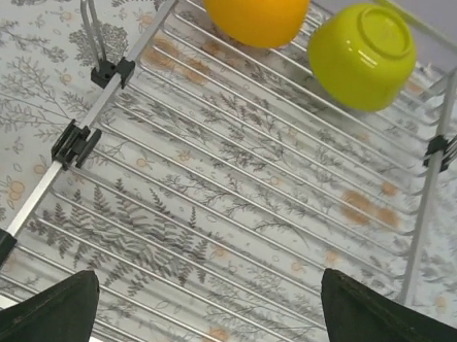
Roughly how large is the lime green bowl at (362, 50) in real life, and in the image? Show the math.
Real size ≈ 9.8 cm
Edges: (325, 88), (406, 24)
Size in pixels = √((406 - 325)² + (88 - 24)²) = 103 px
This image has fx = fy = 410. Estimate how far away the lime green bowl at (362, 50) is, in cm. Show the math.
Distance from the camera = focal length · real size / size in pixels = 410 · 9.8 / 103 = 39.0 cm
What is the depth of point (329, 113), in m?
0.462
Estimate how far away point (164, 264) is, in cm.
35.5
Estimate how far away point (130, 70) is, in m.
0.322
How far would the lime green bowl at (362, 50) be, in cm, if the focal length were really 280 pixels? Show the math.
Distance from the camera = focal length · real size / size in pixels = 280 · 9.8 / 103 = 26.6 cm
